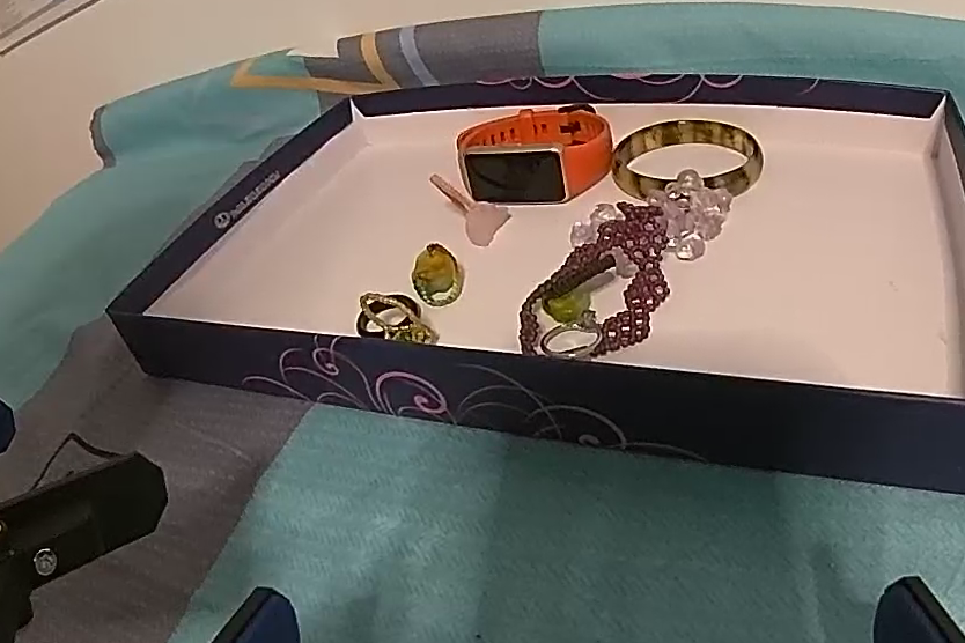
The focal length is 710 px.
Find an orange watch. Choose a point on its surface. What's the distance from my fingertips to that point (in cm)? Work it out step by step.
Where the fingertips would meet: pixel (587, 592), depth ≈ 12.9 cm
Orange watch: pixel (536, 156), depth ≈ 26.4 cm
Forward = object depth − fingertip depth = 26.4 − 12.9 = 13.5 cm
Right of the fingertips ≈ -1.9 cm
Down from the fingertips ≈ -12.9 cm
Total distance = √(forward² + right² + down²) = √(13.5² + (-1.9)² + (-12.9)²) = 18.8 cm
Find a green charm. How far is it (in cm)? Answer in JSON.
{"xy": [434, 271], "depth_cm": 24.0}
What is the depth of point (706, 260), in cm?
23.6
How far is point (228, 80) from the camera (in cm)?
43.5
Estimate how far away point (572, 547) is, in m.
0.17
